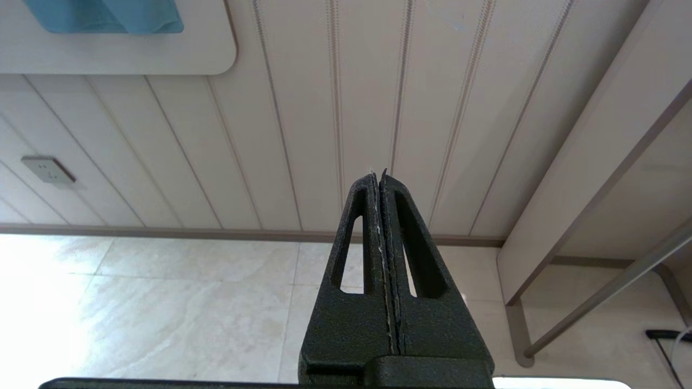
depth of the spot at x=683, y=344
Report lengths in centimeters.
Looks like 85.1 cm.
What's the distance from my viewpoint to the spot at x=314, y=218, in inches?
It's 37.7 in away.
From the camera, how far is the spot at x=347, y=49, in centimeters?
It's 57.9 cm away.
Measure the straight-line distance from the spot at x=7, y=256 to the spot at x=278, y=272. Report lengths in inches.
34.1 in or so.
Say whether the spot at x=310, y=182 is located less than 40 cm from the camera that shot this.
No.
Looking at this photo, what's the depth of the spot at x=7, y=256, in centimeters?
The camera is 106.0 cm from the spot at x=7, y=256.
